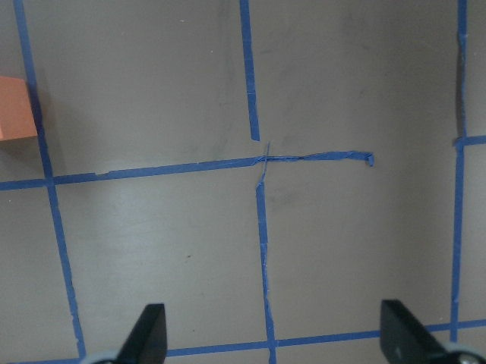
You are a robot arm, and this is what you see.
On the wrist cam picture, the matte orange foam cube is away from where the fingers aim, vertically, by 96 millimetres up.
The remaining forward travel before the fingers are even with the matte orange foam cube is 215 millimetres.
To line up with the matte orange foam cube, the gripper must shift left.
